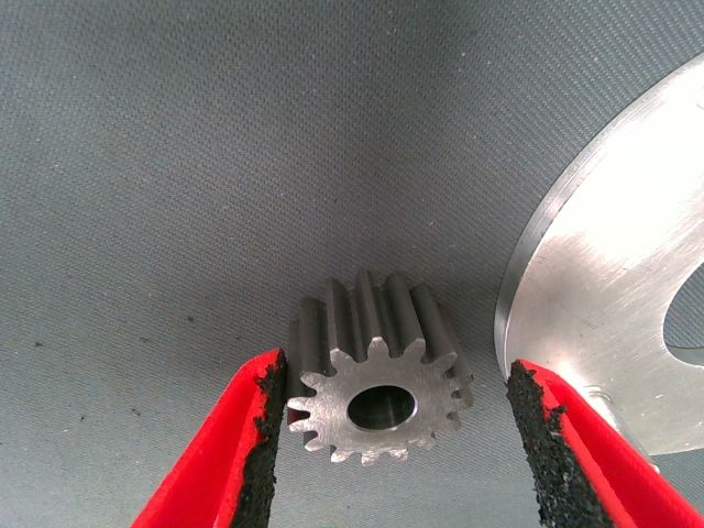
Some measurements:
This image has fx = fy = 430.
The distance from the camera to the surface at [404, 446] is 10.2 cm.
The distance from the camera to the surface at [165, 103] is 7.8 cm.
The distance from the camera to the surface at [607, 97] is 8.6 cm.
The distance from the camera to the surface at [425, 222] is 9.7 cm.
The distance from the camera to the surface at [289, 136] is 8.4 cm.
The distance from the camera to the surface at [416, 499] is 16.3 cm.
